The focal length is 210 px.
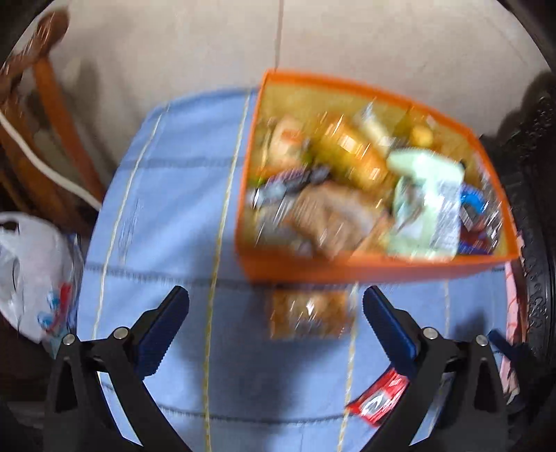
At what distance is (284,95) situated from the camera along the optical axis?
23.5cm

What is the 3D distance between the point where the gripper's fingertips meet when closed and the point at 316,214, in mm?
69

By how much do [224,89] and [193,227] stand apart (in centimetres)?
25.1

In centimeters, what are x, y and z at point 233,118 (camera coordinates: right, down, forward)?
(-6.9, -18.7, 32.3)

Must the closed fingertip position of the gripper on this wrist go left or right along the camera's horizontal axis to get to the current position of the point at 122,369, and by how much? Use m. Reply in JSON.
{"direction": "left", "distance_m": 0.049}

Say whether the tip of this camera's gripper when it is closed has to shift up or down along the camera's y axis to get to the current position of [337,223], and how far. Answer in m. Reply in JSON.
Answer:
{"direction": "up", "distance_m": 0.039}

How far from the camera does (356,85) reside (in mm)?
209

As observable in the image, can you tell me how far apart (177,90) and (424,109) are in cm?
41.2

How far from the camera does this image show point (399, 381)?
0.17m

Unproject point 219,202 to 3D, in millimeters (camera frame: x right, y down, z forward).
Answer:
(-71, -34, 267)

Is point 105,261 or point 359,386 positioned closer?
point 359,386

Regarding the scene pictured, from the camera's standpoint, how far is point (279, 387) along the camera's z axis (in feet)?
0.62

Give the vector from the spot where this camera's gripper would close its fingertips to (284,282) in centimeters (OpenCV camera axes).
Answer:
(1.1, 2.4, 9.7)

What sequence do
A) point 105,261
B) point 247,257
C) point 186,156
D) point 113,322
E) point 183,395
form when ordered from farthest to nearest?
point 186,156, point 105,261, point 113,322, point 183,395, point 247,257

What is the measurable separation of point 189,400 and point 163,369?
48 millimetres

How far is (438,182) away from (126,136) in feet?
1.98

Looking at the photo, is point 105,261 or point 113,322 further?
point 105,261

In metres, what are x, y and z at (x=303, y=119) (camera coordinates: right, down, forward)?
(0.040, -0.152, 0.270)

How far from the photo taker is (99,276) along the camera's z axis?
0.710 ft

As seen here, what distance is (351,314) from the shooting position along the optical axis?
0.732 ft

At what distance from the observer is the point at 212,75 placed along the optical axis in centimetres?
28.2

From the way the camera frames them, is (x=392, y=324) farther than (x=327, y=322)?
No

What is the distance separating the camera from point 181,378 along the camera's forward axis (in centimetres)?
18.4

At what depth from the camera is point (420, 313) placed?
8.84 inches

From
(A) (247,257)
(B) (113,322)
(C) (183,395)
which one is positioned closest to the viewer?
(A) (247,257)

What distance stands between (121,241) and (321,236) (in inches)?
10.15

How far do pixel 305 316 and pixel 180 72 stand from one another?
1.345 feet
